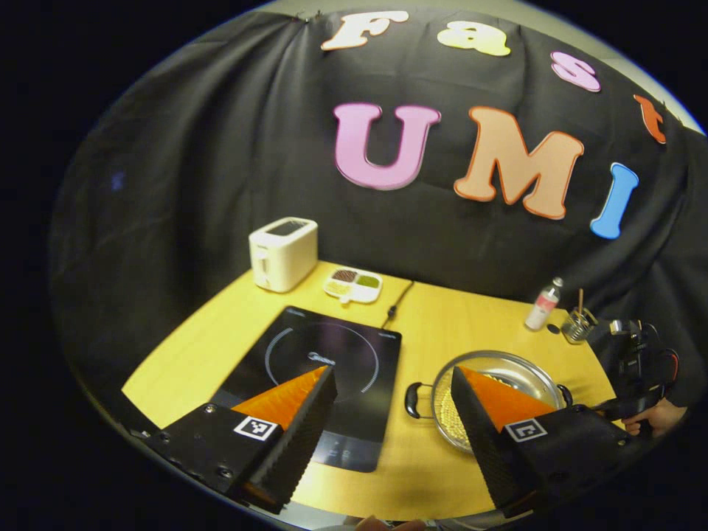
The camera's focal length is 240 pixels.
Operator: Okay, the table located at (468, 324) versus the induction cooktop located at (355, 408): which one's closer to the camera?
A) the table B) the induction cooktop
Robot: B
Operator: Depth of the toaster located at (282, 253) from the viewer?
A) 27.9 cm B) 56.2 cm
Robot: B
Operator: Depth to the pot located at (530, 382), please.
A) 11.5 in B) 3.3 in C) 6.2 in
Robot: A
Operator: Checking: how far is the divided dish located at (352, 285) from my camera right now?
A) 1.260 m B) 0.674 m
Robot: B
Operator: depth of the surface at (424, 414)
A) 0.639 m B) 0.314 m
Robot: B
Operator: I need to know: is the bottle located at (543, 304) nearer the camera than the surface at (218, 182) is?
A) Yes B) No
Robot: A
